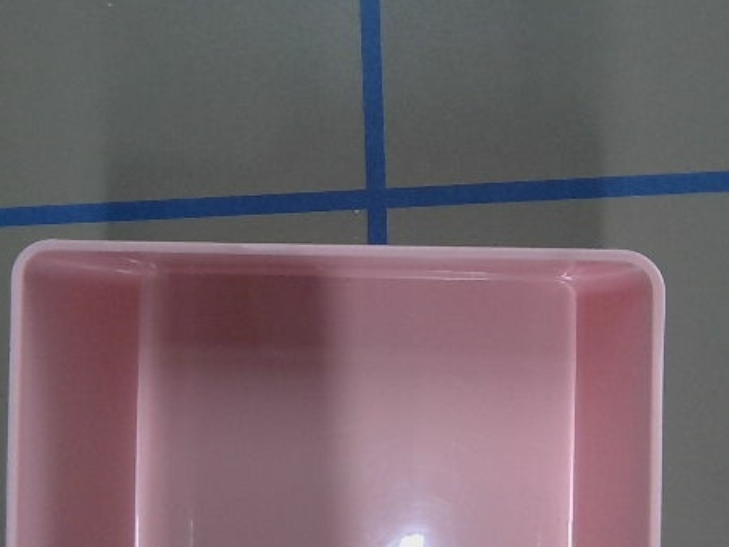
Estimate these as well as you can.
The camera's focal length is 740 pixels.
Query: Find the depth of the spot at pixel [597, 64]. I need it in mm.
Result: It's roughly 367 mm from the lens.
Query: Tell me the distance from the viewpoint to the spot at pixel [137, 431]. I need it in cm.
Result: Looks like 38.4 cm.
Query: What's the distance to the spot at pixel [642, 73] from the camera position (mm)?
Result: Depth: 366 mm.
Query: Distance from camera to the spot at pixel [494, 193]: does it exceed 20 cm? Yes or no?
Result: yes
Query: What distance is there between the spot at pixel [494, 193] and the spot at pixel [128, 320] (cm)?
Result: My estimate is 19.6 cm.
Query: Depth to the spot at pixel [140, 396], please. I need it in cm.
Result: Around 38.4 cm.
